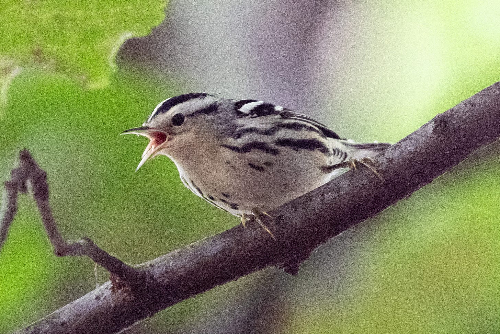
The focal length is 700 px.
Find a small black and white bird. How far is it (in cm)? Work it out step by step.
Pixel: (246, 150)
Edge pixels: (122, 132), (374, 170)
Apparent size = sqrt((374 - 122)^2 + (170 - 132)^2) = 255 px
Real size ≈ 9.9 cm
Distance from the camera = focal length * real size / apparent size = 700 * 9.9 / 255 = 27.2 cm
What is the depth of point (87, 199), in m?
0.25
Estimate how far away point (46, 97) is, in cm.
24.2
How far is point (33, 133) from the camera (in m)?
0.24
